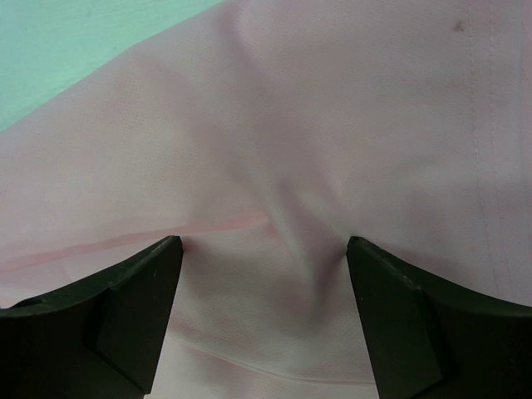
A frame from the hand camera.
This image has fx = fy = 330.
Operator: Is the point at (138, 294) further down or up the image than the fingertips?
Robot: Down.
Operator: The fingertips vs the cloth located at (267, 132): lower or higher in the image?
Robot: Lower.
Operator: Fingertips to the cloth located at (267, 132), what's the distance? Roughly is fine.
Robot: 5 cm.
